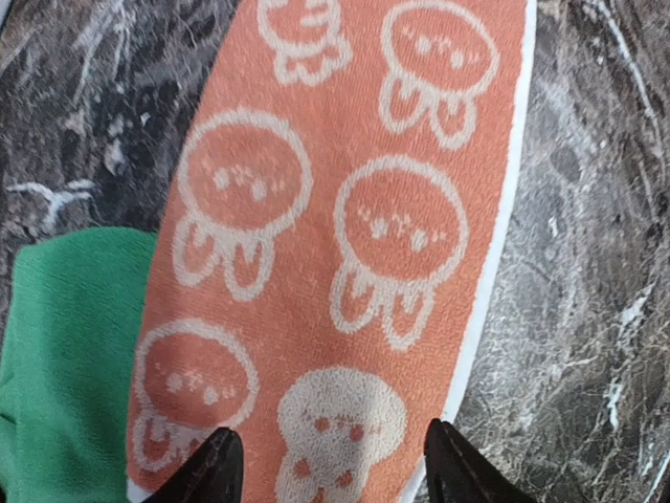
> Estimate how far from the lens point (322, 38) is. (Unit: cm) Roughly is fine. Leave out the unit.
12
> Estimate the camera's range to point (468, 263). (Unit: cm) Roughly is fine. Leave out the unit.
12
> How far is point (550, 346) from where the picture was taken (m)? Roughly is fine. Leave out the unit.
0.13
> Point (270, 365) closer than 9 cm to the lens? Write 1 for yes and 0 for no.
0
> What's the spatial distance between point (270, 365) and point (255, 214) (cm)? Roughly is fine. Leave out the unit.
6
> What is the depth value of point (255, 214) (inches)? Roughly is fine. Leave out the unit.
5
